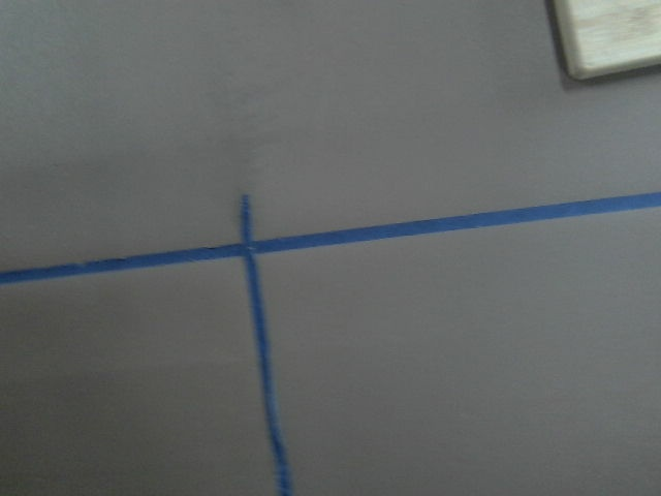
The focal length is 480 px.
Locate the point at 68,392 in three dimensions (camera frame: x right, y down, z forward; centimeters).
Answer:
(-20.2, 10.9, 36.9)

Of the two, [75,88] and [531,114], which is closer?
[531,114]

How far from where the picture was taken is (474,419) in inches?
13.39

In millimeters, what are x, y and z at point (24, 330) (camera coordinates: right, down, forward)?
(-239, 62, 373)

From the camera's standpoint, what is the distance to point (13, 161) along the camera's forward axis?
1.223 feet

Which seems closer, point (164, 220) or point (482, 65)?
point (482, 65)

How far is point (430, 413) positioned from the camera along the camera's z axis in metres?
0.34

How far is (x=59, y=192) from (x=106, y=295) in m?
0.09

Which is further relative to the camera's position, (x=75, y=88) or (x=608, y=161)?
(x=75, y=88)

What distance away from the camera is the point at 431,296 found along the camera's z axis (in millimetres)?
342

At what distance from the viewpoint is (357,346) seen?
34.8 cm

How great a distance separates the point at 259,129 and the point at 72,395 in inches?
9.79

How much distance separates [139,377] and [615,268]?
352mm

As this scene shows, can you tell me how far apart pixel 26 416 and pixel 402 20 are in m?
0.41

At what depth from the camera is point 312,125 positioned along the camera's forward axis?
0.35 m

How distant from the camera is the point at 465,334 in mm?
340

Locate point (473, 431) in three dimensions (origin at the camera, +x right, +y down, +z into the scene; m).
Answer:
(0.101, 0.128, 0.340)

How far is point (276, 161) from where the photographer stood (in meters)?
0.35

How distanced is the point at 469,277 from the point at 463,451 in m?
0.12

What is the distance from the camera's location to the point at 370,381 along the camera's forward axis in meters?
0.35

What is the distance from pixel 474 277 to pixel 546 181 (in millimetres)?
83
